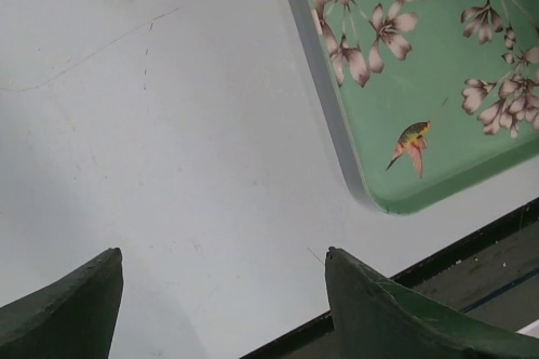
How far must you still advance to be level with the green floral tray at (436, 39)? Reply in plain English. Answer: 10.7 inches forward.
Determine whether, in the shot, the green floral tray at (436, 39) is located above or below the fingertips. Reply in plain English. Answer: In the shot, the green floral tray at (436, 39) is above the fingertips.
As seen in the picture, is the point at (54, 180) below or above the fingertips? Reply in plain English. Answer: The point at (54, 180) appears above the fingertips in the picture.
